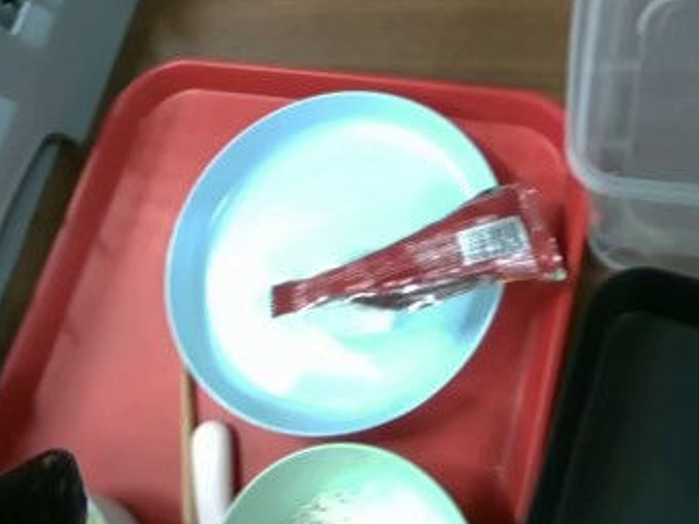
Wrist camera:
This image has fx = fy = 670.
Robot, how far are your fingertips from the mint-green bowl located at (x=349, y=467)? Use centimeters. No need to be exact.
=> approx. 21 cm
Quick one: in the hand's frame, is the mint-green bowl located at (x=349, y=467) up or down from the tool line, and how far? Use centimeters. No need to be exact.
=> down: 14 cm
